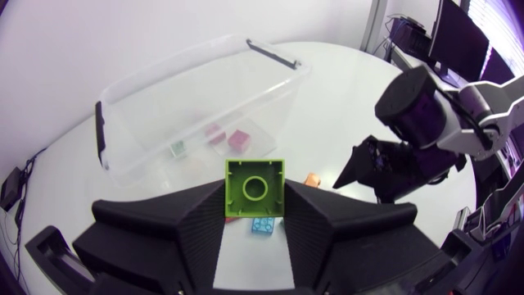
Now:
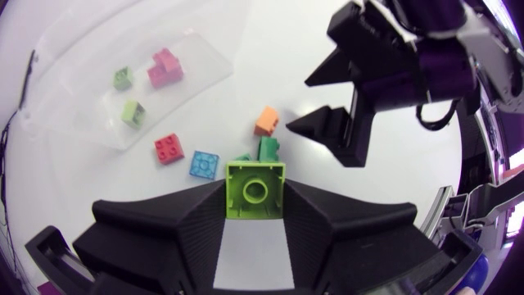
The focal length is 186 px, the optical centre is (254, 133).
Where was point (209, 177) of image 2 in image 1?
[269, 231]
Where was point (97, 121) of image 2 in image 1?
[151, 181]
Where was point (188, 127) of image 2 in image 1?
hidden
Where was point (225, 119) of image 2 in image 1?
hidden
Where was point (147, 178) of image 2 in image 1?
hidden
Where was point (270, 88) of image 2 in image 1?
[309, 158]
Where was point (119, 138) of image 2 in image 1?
hidden
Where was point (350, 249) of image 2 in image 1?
on the gripper
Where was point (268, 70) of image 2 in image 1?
[305, 143]
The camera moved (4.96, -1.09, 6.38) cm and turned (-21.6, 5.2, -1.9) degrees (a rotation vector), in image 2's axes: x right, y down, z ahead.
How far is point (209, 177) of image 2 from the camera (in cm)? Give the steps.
Same point in image 1: (269, 231)
Lens distortion: too large to triangulate
Depth by eye ~ 21.7 cm
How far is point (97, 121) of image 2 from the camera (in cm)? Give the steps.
Same point in image 1: (151, 181)
Lens distortion: too large to triangulate
Depth by eye ~ 23.9 cm
